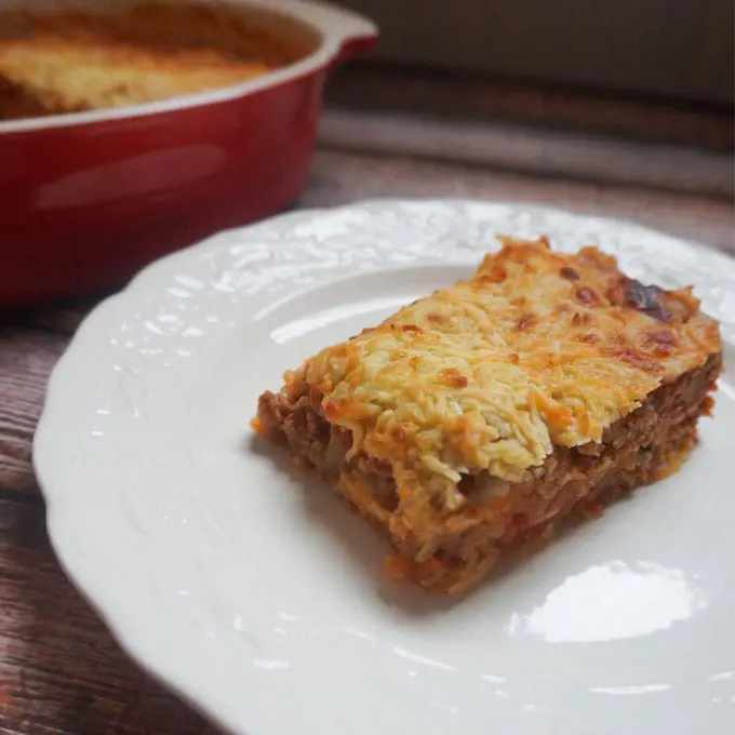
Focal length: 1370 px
Width-wise, the slice of casserole comes in at 7.4 centimetres.
At its longest, the slice of casserole measures roughly 12.0 centimetres.
Along the camera's viewing axis, the slice of casserole is 35.8 centimetres out.
